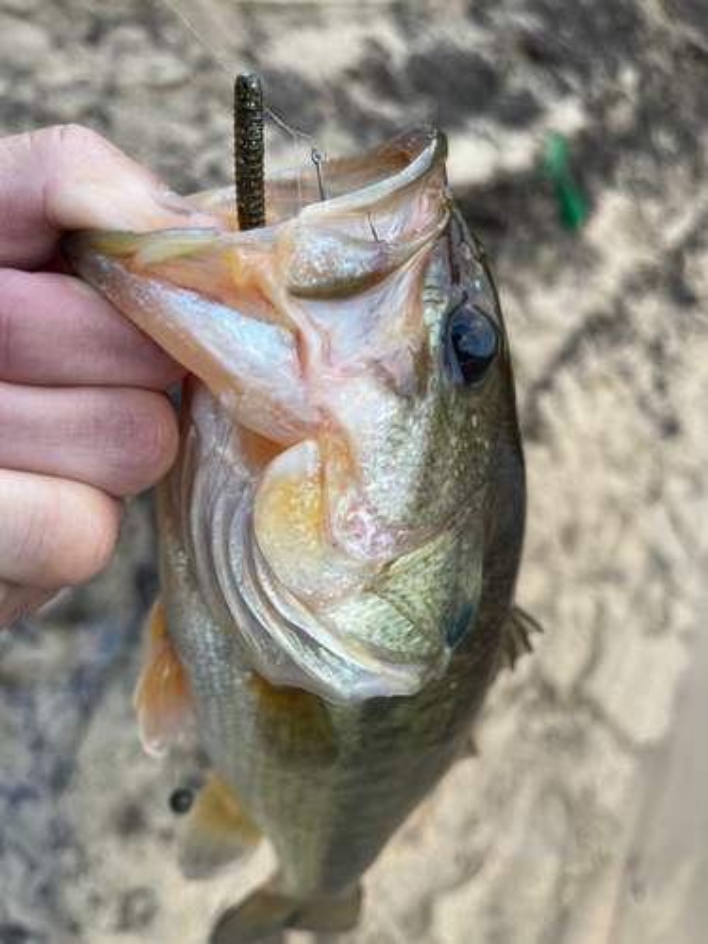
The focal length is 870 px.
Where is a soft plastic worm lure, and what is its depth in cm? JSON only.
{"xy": [250, 153], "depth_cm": 16.5}
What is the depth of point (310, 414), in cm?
17.7
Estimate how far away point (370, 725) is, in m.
0.231
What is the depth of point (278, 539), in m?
0.183
